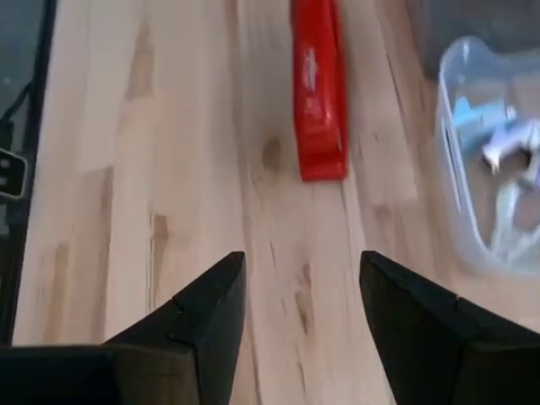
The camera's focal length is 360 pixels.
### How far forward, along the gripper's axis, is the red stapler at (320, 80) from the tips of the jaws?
About 172 millimetres

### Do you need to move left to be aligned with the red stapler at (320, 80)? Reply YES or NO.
NO

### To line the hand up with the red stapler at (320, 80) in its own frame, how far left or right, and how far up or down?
22 millimetres right; 46 millimetres up

